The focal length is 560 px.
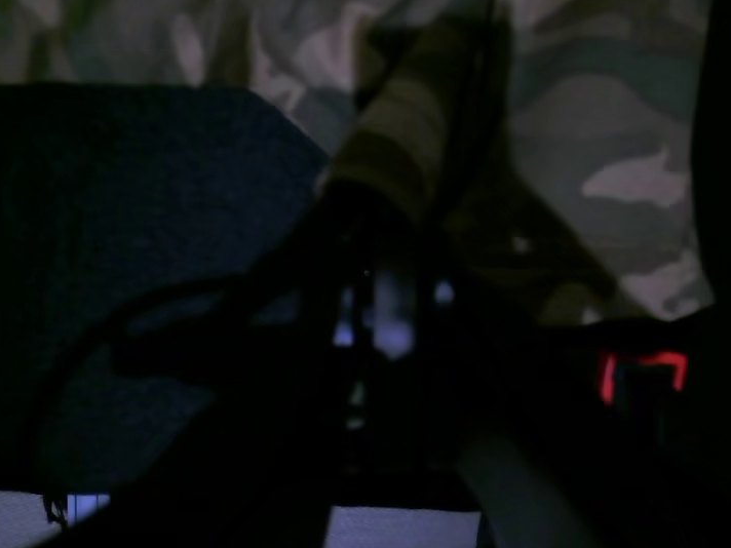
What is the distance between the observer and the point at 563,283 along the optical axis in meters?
0.170

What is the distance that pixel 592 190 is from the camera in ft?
0.547

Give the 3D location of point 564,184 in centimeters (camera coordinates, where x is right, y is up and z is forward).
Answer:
(6.0, 2.7, 16.5)

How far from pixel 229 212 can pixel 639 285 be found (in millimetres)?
128

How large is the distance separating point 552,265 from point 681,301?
50 mm

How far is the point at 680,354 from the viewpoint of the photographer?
19.0 cm

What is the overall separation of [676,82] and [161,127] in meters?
0.153

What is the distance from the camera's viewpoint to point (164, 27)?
0.503ft

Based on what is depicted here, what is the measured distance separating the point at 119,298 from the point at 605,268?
146 millimetres

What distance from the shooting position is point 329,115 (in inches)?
6.24

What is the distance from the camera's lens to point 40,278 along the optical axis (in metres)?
0.165

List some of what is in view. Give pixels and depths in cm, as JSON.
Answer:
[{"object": "t-shirt", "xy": [622, 62], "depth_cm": 16.2}]

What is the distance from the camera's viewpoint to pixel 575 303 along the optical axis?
171 millimetres

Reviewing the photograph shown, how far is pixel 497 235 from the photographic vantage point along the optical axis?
16.8 cm

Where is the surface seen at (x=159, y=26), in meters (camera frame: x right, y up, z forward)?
(-0.054, 0.065, 0.153)
